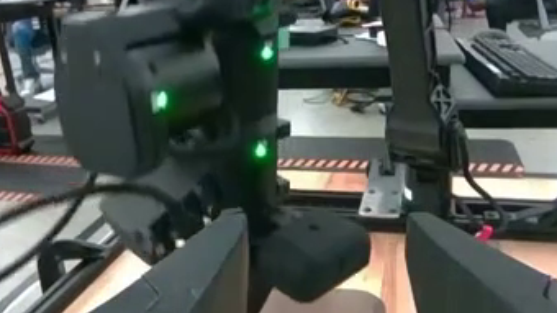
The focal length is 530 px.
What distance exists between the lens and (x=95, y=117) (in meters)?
0.243

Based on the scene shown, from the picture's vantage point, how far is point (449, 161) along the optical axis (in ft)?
2.000

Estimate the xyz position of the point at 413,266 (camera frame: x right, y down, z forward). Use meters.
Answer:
(0.025, 0.021, 0.100)

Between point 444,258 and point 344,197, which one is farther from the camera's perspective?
point 344,197

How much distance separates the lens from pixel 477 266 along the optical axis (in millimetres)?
79

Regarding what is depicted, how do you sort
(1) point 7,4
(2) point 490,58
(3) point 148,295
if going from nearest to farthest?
1. (3) point 148,295
2. (2) point 490,58
3. (1) point 7,4

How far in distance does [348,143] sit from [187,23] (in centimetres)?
290.3

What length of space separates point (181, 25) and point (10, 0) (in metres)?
3.949

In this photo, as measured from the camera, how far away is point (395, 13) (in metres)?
0.519

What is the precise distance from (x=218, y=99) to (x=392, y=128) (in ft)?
1.181

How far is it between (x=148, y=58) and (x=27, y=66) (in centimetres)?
439.9

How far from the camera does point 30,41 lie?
407.5 centimetres

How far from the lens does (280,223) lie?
1.037 feet

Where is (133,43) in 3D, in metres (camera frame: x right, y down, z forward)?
(-0.065, -0.051, 0.236)

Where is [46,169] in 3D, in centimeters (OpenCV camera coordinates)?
(-139.0, 7.7, 318.4)

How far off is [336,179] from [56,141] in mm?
3243

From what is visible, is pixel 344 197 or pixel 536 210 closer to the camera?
pixel 536 210

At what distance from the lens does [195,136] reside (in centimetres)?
30.2

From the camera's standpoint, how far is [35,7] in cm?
365.5

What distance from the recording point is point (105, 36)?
0.229 m

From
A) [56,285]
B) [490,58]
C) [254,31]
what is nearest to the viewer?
[254,31]

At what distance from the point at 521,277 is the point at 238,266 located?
0.142 feet

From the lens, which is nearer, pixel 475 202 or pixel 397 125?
pixel 397 125
